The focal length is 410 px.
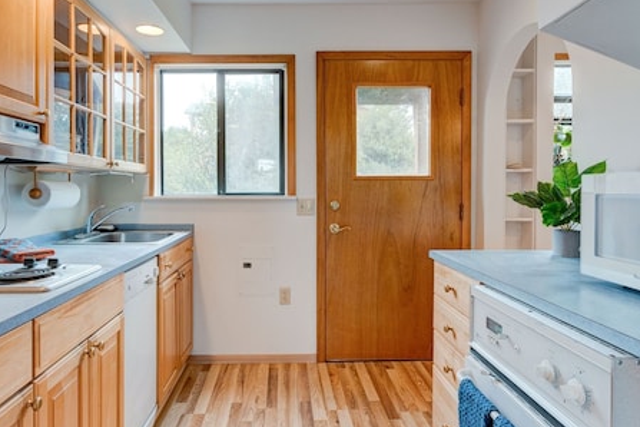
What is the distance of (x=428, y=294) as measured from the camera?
112 inches

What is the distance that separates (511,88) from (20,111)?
3074mm

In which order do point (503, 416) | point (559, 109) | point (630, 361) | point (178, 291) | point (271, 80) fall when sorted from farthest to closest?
point (559, 109) → point (271, 80) → point (178, 291) → point (503, 416) → point (630, 361)

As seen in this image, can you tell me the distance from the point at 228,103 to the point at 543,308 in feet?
7.59

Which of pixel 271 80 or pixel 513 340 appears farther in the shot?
pixel 271 80

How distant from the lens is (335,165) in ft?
9.03

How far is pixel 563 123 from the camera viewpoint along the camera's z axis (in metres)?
3.34

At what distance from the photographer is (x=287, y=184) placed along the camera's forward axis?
276 cm

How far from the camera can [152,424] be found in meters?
1.93

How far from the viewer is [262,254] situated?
2755 mm

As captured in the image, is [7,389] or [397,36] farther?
[397,36]

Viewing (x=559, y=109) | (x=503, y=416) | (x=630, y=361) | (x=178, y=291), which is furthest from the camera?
(x=559, y=109)

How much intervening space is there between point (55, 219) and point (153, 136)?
2.75ft

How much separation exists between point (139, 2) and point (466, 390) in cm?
209

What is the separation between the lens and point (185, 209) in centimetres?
270

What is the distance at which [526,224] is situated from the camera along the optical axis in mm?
3100

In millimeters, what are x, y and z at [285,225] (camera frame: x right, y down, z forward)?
(-240, 78, 2756)

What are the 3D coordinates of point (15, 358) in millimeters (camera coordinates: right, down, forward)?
(-701, 332, 911)

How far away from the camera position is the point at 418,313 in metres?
2.84

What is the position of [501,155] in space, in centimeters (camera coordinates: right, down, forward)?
(116, -38, 269)

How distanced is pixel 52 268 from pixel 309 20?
2.19 metres

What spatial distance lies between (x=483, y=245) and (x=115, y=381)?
224 centimetres

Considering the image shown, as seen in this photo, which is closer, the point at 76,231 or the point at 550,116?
the point at 76,231
